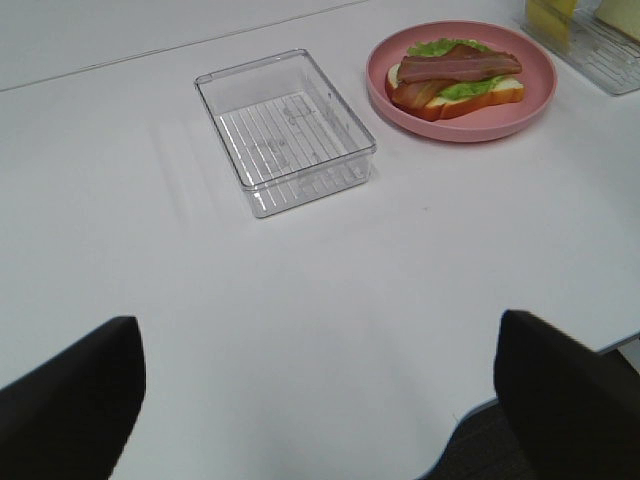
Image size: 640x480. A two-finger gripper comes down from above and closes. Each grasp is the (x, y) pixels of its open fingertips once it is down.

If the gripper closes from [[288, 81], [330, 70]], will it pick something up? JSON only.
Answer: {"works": false, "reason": "off_balance"}

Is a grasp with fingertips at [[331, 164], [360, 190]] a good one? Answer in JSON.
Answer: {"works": true}

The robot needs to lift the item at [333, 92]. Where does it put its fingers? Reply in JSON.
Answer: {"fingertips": [[315, 124], [360, 111]]}

